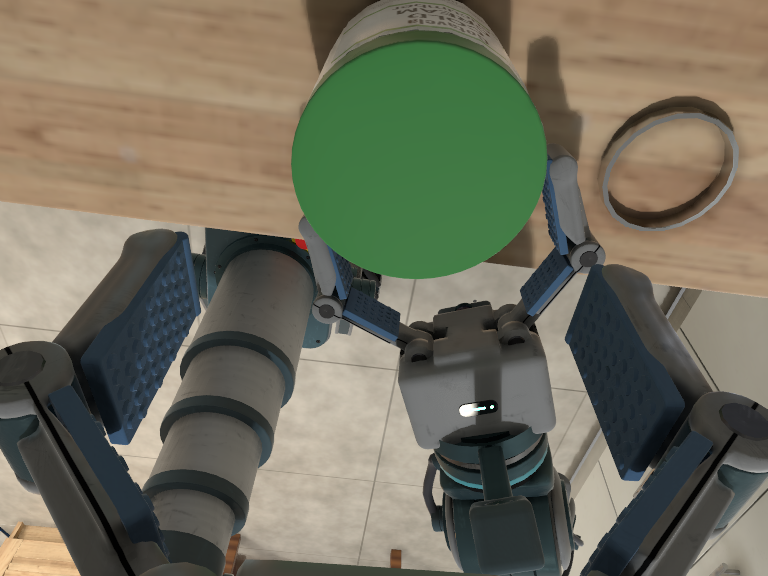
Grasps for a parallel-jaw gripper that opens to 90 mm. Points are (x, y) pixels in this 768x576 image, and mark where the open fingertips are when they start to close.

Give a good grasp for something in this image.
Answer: [[591, 224], [746, 105]]

